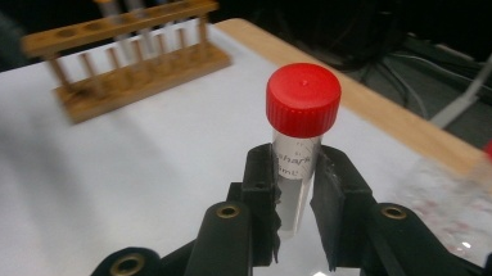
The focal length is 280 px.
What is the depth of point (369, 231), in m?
0.07
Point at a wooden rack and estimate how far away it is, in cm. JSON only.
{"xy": [94, 95], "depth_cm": 35.9}
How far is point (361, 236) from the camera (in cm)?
7.6
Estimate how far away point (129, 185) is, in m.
0.29
